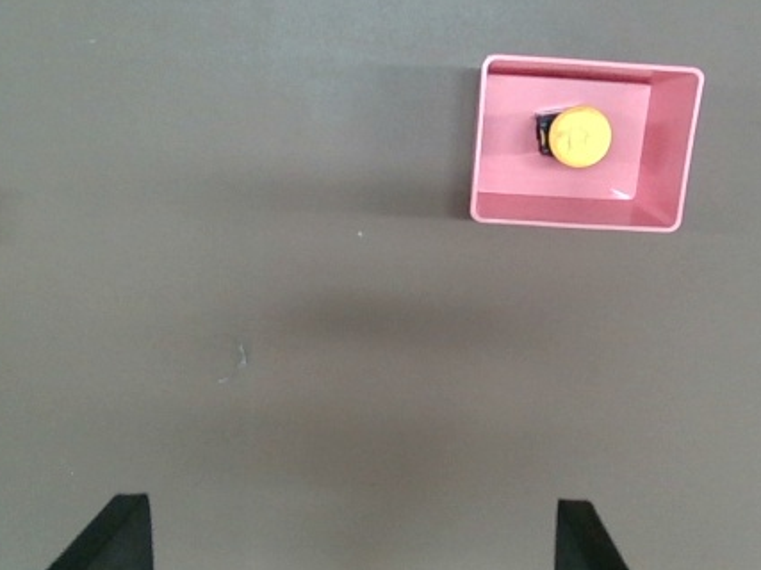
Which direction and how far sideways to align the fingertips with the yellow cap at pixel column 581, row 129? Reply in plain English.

Looks like 12.6 cm to the right.

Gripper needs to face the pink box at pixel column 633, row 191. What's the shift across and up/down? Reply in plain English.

Move 19.1 cm to the right and 7.4 cm up.

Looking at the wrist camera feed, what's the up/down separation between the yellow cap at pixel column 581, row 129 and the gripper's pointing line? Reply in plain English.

Shift 11.4 cm up to line up.

